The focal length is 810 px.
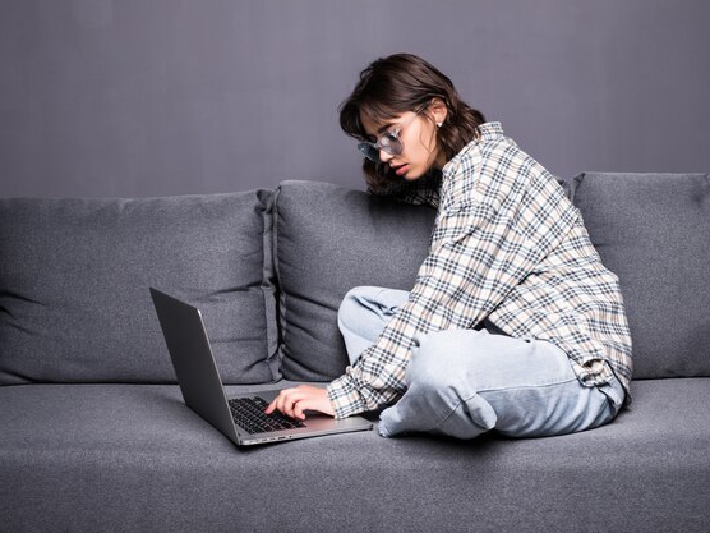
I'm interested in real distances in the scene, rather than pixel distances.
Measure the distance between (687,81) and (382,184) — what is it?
105cm

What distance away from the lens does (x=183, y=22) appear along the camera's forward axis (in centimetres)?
240

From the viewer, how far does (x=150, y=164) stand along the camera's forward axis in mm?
2457

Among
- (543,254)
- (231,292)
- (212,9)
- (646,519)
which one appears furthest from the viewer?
(212,9)

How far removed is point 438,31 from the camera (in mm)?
2375

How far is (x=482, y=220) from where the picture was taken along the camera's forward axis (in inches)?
60.5

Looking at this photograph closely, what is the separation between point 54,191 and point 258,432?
4.51 ft

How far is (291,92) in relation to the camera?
2414mm

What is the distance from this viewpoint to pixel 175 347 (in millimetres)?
1616

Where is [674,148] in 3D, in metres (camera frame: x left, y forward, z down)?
(-0.95, 2.40, -0.35)

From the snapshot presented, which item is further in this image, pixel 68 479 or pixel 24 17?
pixel 24 17

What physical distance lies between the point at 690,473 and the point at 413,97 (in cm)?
92

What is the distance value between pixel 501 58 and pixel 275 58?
0.67m

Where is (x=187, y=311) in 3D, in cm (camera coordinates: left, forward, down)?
(29, 139, 8)

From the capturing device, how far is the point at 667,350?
1.86m

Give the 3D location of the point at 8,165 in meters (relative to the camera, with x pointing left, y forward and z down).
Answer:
(1.06, 2.48, -0.31)

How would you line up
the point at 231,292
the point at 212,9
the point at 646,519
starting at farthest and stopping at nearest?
the point at 212,9 → the point at 231,292 → the point at 646,519

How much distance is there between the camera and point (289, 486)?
4.58ft

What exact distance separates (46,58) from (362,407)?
156cm

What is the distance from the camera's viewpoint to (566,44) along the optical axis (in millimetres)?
2359

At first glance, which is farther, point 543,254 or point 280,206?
point 280,206

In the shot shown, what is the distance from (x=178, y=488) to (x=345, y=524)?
0.30 metres

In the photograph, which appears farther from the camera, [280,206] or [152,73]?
[152,73]
